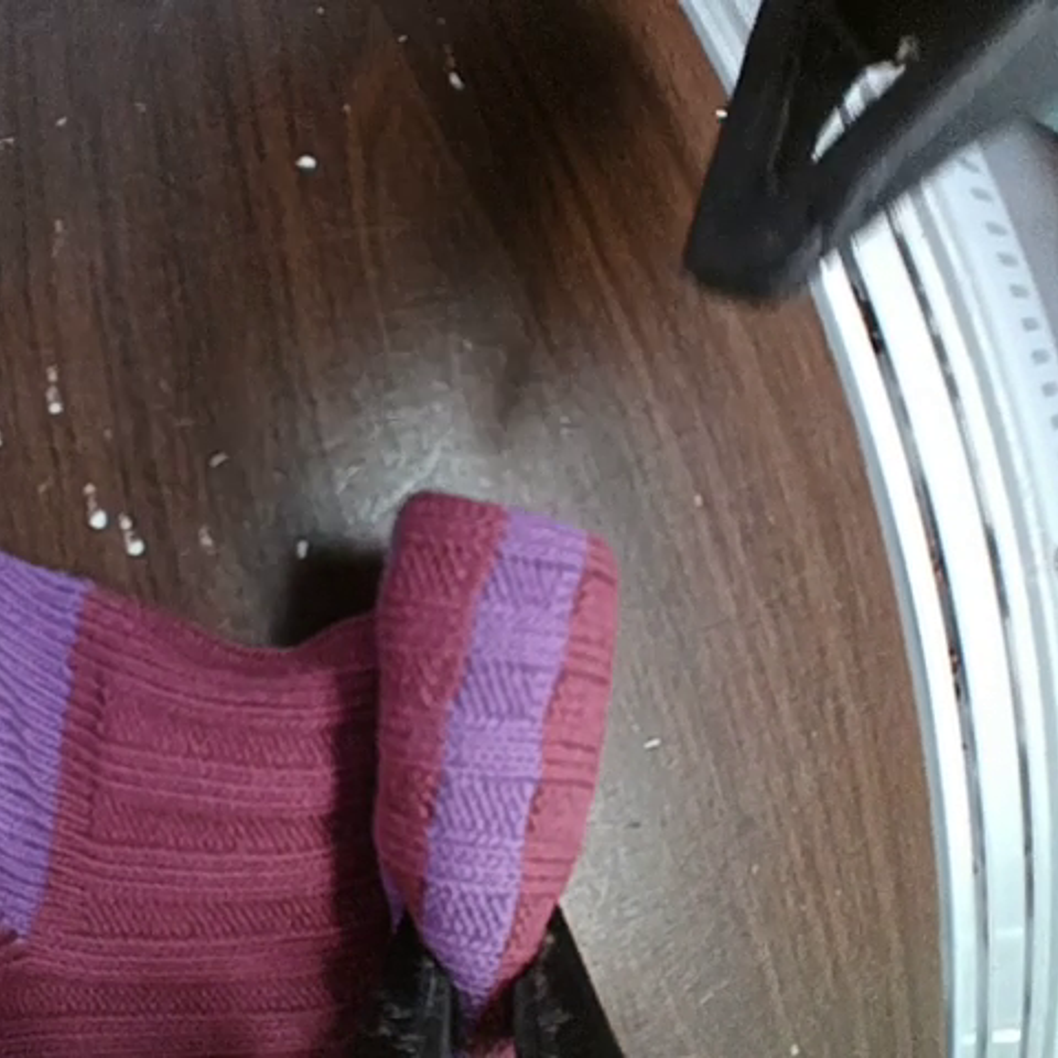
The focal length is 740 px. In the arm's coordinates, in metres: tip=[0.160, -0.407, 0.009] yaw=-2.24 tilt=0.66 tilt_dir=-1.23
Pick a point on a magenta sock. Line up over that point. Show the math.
Magenta sock: pixel (190, 840)
Spot straight below the gripper: (459, 915)
Gap right in the picture ≈ -0.038 m
Gap up in the picture ≈ 0.016 m
Picture right, in the arm's axes = (cos(yaw), sin(yaw)) = (cos(-2.24), sin(-2.24)) = (-0.620, -0.784)
Picture up, in the arm's axes = (-sin(yaw), cos(yaw)) = (0.784, -0.620)
Move = gap right · picture right + gap up · picture up = -0.038 · (-0.620, -0.784) + 0.016 · (0.784, -0.620) = (0.036, 0.020) m
Target = tip + move = (0.160, -0.407) + (0.036, 0.020) = (0.196, -0.387) m
Distance to move = √(0.036² + 0.020²) = 0.041 m
Lined up before the move (within 0.02 m)? 0.041 ≥ 0.02, so no
